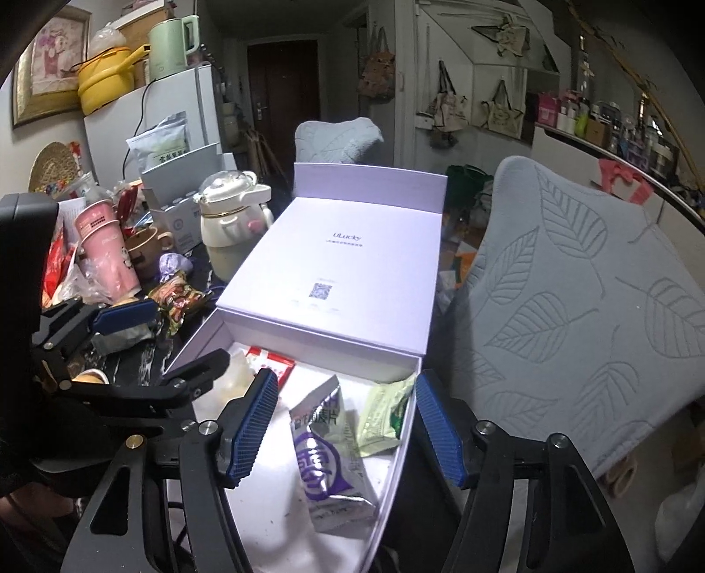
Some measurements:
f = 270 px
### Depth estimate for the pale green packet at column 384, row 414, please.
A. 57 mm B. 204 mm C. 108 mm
B

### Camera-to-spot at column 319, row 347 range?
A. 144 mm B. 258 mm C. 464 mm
B

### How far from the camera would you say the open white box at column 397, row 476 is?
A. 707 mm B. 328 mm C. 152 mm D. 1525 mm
C

